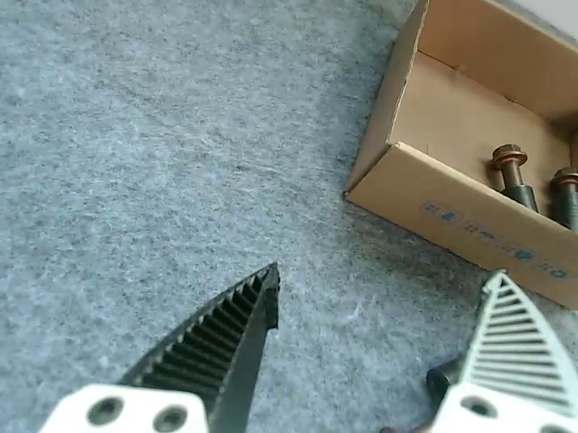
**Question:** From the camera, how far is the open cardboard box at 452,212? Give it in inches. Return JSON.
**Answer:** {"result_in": 7.7}

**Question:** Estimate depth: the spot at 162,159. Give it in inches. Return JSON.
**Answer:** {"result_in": 7.7}

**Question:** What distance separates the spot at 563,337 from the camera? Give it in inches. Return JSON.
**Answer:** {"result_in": 8.8}

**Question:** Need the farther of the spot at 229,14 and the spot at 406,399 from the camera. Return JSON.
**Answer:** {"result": "spot at 229,14"}

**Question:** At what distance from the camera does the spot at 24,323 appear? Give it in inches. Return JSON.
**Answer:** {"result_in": 5.9}

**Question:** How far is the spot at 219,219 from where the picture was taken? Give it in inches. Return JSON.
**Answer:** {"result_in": 7.5}

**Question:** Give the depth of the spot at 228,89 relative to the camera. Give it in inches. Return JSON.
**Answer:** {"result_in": 8.9}

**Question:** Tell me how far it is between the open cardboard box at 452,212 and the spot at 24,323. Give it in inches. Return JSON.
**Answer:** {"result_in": 7.3}

